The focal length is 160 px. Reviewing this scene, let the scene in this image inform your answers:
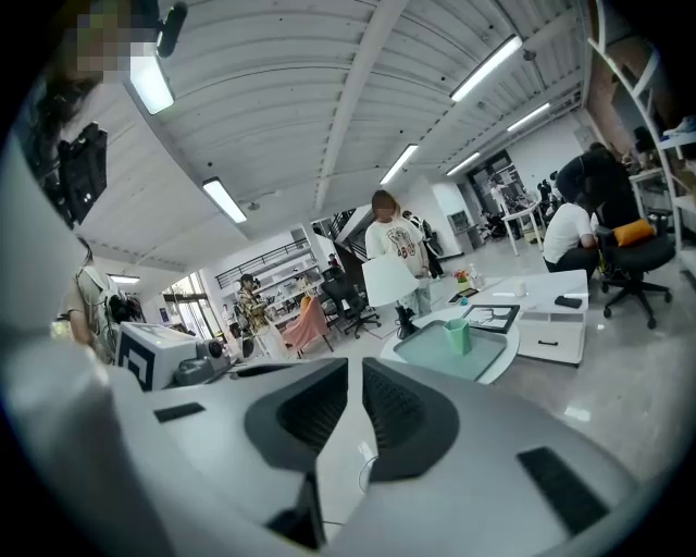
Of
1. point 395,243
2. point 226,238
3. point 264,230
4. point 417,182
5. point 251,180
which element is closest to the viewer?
point 395,243

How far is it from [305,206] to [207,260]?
2798 mm

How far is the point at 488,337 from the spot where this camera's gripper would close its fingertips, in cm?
52.5

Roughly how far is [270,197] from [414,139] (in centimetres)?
309.0

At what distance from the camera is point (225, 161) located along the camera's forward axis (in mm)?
1509

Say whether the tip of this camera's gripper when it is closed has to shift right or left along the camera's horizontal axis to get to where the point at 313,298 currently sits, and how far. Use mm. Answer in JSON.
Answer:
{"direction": "left", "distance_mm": 554}

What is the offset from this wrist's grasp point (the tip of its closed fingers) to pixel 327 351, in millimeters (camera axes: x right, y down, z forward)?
(-365, 1101, 2328)

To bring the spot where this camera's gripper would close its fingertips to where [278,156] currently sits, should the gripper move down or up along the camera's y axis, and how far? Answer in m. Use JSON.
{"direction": "up", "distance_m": 1.788}

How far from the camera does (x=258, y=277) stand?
3.564 metres

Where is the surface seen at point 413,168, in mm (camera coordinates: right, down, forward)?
(1666, -2960, 3793)

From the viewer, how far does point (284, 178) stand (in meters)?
2.470

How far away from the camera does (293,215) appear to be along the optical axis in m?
3.981

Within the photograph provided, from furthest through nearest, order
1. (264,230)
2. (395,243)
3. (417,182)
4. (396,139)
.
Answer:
1. (417,182)
2. (264,230)
3. (396,139)
4. (395,243)

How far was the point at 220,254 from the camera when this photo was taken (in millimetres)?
3387

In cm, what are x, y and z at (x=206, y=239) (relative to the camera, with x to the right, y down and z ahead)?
(-309.2, -81.4, 278.2)

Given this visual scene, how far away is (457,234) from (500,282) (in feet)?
13.325

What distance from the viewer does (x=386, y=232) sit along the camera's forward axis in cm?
124.8

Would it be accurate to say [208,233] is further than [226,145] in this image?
Yes

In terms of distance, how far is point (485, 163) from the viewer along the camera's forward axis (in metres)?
3.965

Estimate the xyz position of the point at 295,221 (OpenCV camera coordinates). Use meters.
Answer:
(-1.456, -1.467, 4.003)

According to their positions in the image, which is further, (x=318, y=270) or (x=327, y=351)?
(x=318, y=270)

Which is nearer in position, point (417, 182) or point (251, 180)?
point (251, 180)

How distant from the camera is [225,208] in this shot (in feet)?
6.260

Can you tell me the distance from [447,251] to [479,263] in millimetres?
1795

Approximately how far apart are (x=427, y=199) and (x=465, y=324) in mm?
5314

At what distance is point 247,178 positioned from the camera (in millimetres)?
2021

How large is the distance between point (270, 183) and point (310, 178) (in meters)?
0.762
